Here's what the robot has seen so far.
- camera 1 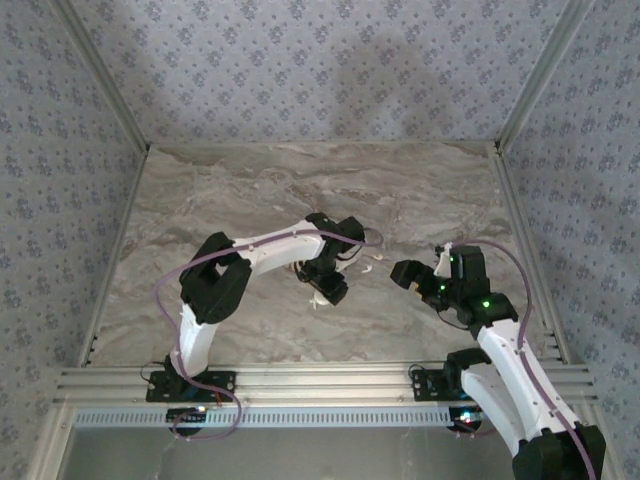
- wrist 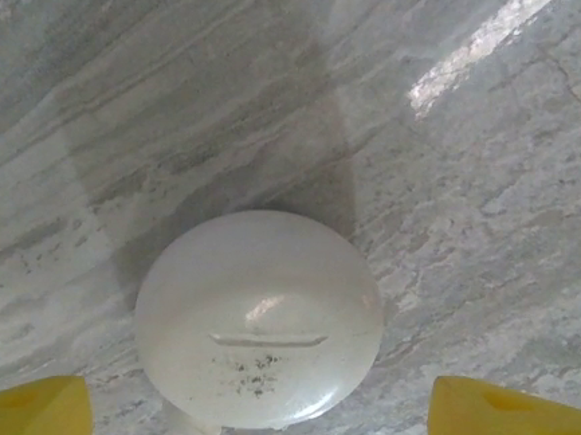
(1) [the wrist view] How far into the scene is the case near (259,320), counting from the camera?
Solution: 9.4 cm
